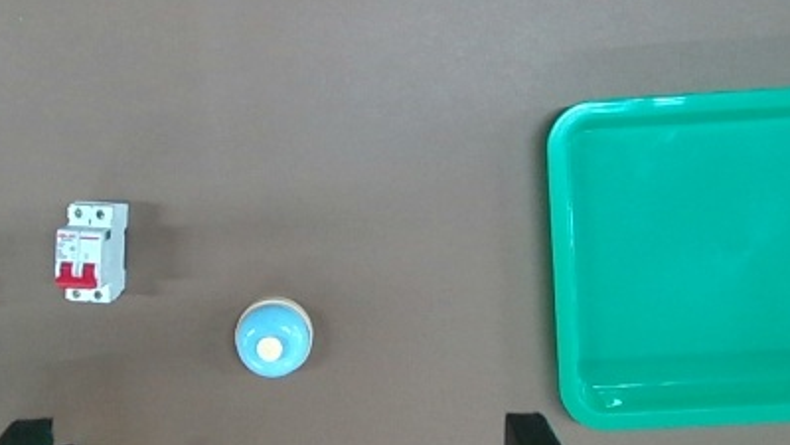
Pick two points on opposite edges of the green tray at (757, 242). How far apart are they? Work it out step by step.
True span ≈ 26.5 cm
Edges: (750, 91), (767, 421)
Span in pixels = sqrt((767 - 750)^2 + (421 - 91)^2) = 330 px
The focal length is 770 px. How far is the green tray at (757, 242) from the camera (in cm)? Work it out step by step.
Depth = focal length * true span / span in pixels = 770 * 26.5 / 330 = 61.8 cm
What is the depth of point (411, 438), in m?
0.646
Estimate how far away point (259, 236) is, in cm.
64.2
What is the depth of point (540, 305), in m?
0.636
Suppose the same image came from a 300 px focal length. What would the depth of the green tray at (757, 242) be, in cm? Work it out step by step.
Depth = focal length * true span / span in pixels = 300 * 26.5 / 330 = 24.1 cm
